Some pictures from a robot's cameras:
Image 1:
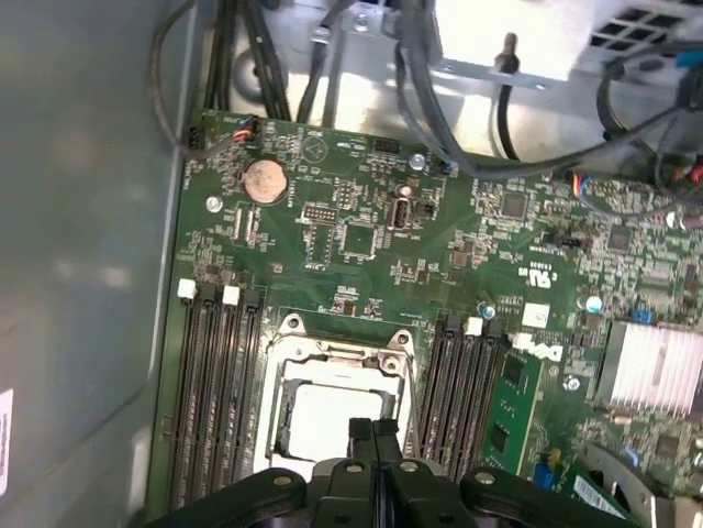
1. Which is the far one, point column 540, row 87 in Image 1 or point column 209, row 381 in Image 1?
Of point column 540, row 87 in Image 1 and point column 209, row 381 in Image 1, the one with the larger depth is point column 209, row 381 in Image 1.
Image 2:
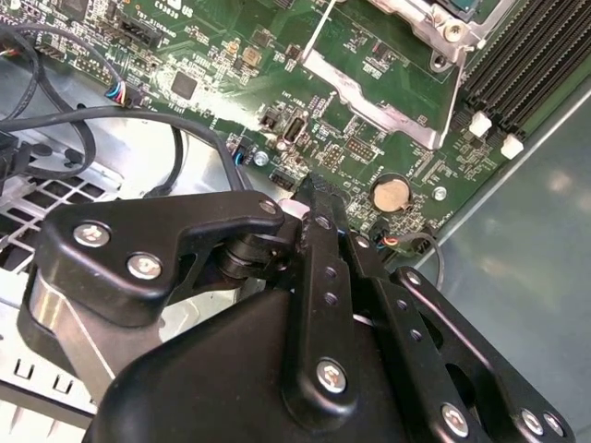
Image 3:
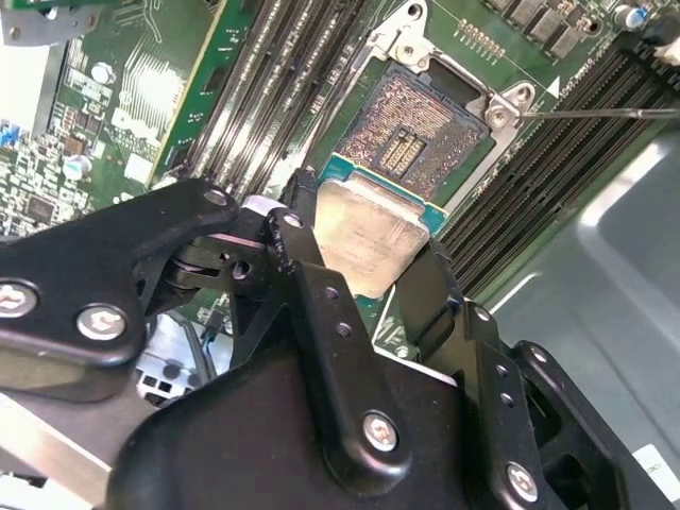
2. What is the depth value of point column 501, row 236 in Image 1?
The distance between the camera and point column 501, row 236 in Image 1 comes out to 8.6 inches.
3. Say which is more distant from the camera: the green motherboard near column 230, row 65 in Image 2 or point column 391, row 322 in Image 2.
Given the green motherboard near column 230, row 65 in Image 2 and point column 391, row 322 in Image 2, the farther one from the lens is the green motherboard near column 230, row 65 in Image 2.
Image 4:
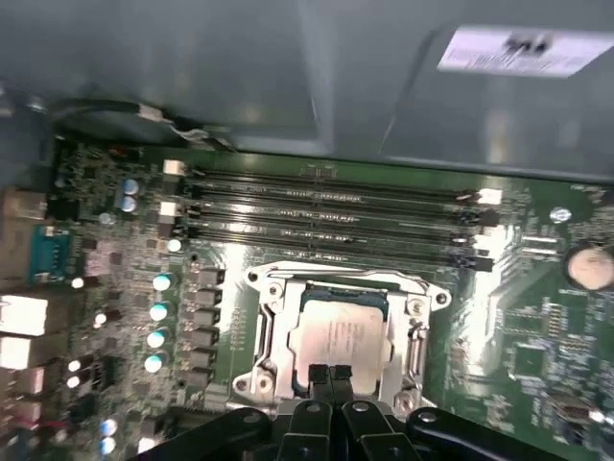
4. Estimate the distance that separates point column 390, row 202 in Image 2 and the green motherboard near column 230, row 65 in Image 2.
In the real scene, point column 390, row 202 in Image 2 and the green motherboard near column 230, row 65 in Image 2 are separated by 4.3 inches, point to point.
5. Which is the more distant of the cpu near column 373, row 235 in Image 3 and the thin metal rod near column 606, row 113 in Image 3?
Seen from the camera, of the cpu near column 373, row 235 in Image 3 and the thin metal rod near column 606, row 113 in Image 3 the further one is the thin metal rod.
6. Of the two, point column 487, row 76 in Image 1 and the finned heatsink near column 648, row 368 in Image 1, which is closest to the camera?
When point column 487, row 76 in Image 1 and the finned heatsink near column 648, row 368 in Image 1 are compared by distance to the camera, the closer is point column 487, row 76 in Image 1.
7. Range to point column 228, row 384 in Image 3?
Point column 228, row 384 in Image 3 has a depth from the camera of 2.6 inches.
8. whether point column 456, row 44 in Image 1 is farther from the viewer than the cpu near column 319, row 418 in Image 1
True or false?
False
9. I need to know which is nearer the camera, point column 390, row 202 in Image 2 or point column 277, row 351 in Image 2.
Of point column 390, row 202 in Image 2 and point column 277, row 351 in Image 2, the lower depth value goes to point column 277, row 351 in Image 2.
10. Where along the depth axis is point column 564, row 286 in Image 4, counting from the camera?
The photo places point column 564, row 286 in Image 4 at a depth of 7.2 inches.
